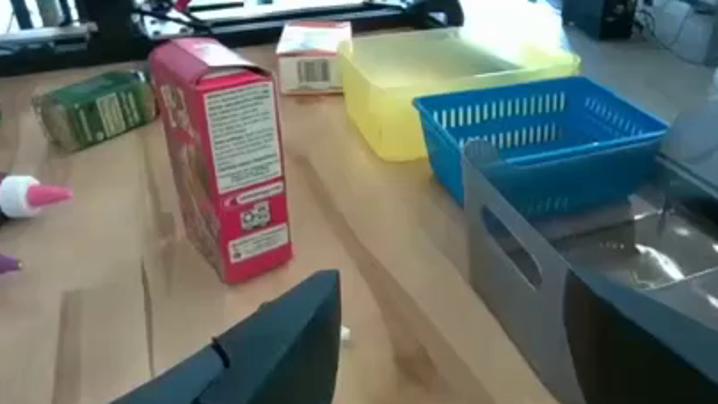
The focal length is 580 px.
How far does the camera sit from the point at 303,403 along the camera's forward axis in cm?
8.1

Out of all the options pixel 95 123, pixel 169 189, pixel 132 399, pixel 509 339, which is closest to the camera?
pixel 132 399

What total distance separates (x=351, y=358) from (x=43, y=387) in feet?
0.483

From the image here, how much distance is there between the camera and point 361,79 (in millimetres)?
451

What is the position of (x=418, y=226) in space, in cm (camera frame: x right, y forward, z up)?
(4.1, 38.7, -1.7)

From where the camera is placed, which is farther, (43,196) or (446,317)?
(43,196)

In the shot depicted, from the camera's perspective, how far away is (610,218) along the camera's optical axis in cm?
37.8

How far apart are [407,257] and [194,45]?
17.3cm

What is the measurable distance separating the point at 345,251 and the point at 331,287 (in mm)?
271

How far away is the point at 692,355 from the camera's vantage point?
67 millimetres

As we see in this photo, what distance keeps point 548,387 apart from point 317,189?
226 millimetres

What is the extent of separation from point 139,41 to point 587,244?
55.8 centimetres

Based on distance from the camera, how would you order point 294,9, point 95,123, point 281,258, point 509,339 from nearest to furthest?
point 509,339 < point 281,258 < point 95,123 < point 294,9

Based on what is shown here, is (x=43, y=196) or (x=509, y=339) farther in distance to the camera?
(x=43, y=196)

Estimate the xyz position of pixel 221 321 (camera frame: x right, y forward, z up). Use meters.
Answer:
(-0.074, 0.321, -0.065)

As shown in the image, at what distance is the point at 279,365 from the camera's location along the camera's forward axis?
0.235 ft

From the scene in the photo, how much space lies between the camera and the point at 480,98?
1.429 feet

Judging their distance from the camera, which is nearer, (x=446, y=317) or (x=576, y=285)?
(x=576, y=285)

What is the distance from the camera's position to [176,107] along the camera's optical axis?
31.5 centimetres

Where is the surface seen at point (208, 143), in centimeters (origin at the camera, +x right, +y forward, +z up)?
(-7.4, 29.6, 2.9)

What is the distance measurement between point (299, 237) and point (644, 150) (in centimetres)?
23.3

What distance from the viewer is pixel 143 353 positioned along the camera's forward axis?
305mm

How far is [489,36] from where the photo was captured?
1.842ft
